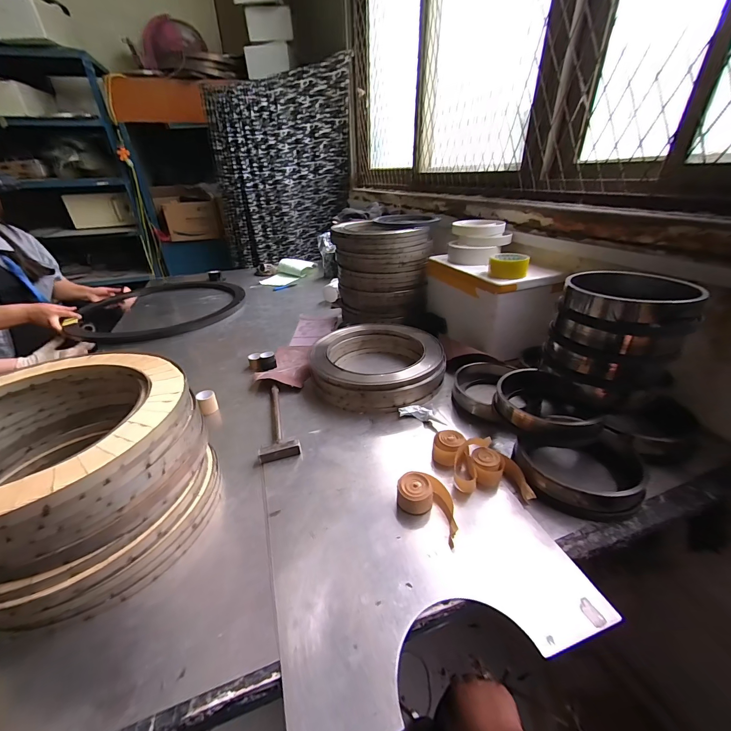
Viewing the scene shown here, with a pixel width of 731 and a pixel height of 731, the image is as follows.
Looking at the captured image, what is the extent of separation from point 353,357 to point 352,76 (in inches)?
73.63

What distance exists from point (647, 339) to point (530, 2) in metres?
0.869

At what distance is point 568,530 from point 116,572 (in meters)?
0.578

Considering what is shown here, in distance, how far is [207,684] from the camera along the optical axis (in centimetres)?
33.7

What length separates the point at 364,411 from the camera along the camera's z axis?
72.3cm

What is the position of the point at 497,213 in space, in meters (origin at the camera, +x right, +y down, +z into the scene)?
(0.401, -0.464, 1.016)

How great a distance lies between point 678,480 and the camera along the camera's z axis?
529mm

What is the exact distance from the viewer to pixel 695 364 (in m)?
0.643

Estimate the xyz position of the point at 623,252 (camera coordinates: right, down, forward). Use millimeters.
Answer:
(511, -223, 660)

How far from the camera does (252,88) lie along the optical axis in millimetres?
1980

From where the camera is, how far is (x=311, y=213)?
7.687ft

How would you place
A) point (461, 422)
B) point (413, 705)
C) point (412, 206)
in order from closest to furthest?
point (461, 422) → point (413, 705) → point (412, 206)

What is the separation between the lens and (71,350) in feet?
3.990

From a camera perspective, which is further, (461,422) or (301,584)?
(461,422)

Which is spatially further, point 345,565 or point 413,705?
point 413,705

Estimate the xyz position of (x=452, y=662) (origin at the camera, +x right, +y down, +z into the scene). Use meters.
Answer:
(0.244, 0.833, 0.937)

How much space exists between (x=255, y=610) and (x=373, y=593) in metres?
0.141

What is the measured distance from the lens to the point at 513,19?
2.798ft

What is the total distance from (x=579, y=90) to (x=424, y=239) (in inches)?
18.51

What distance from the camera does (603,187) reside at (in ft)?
2.452

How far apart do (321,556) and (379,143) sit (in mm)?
1936

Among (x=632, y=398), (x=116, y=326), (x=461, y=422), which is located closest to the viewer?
(x=632, y=398)

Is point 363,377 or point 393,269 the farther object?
point 393,269
